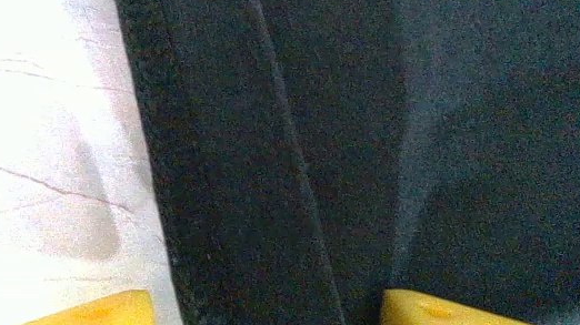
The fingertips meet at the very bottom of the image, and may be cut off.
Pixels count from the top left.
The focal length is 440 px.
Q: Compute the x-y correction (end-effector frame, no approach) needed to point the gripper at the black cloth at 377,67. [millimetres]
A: 27 mm right, then 44 mm up
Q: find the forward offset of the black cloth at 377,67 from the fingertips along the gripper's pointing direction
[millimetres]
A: 37 mm
